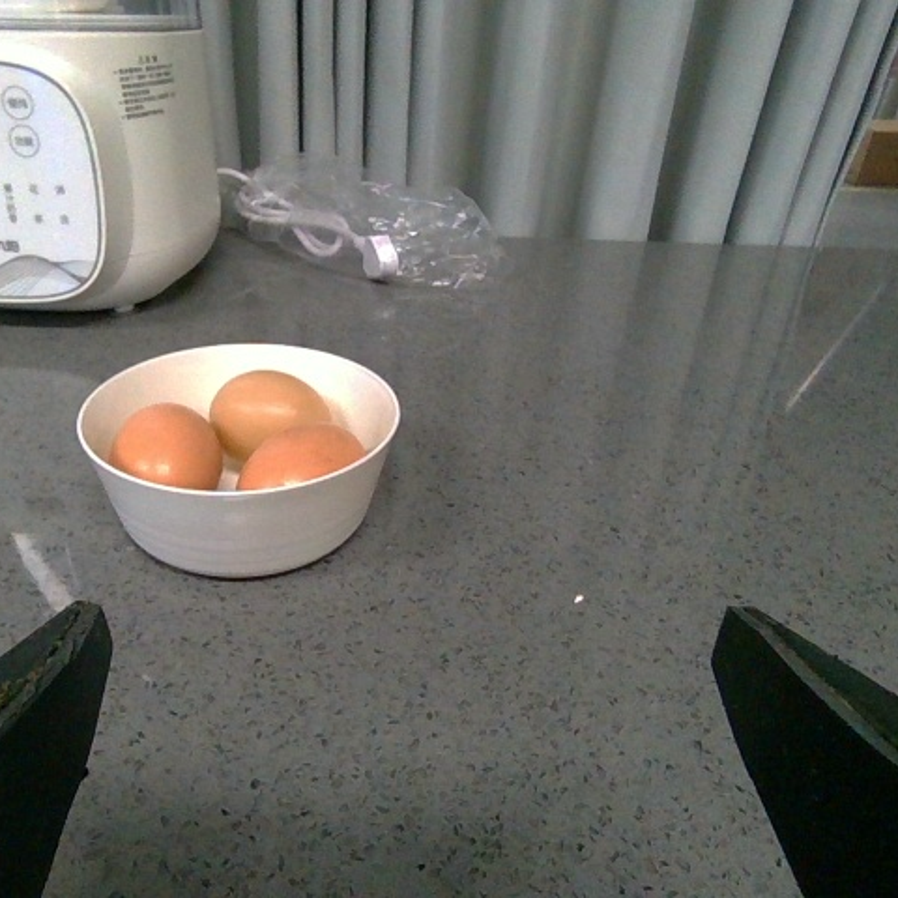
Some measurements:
From the wrist camera view, is the bowl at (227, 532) on the gripper's left side? Answer yes or no. Yes
gripper pushed 250 millimetres where it points... still short of the bowl? Answer yes or no. No
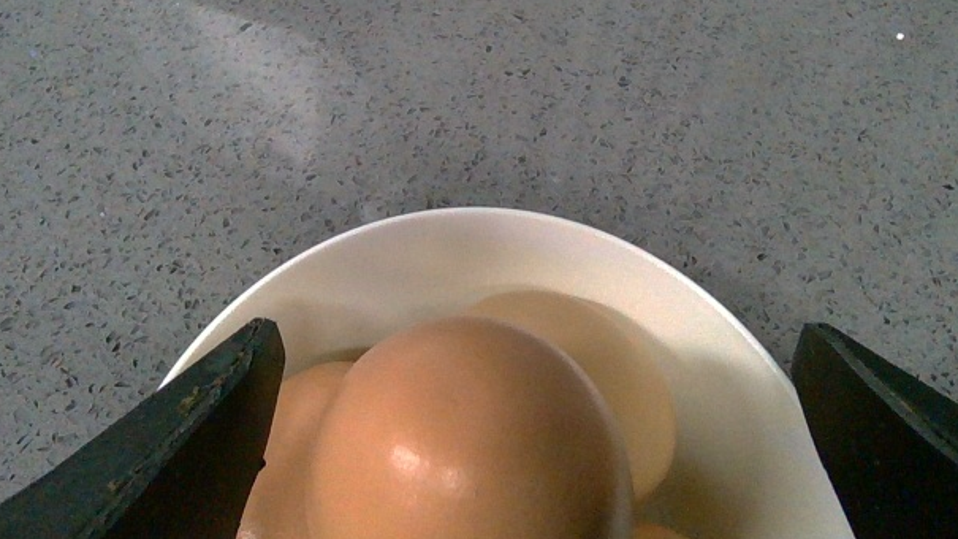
From the wrist camera view, is the white bowl at (746, 490) on the gripper's left side? Answer yes or no. No
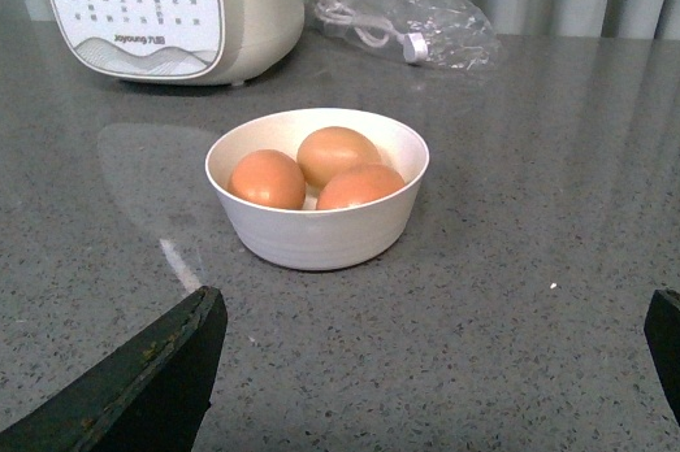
From the wrist camera view, is the white bowl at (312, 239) on the gripper's left side? Answer yes or no. Yes
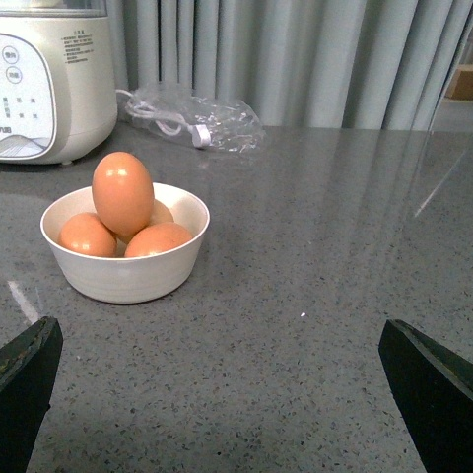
From the wrist camera view, is the white bowl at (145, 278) on the gripper's left side? Answer yes or no. Yes
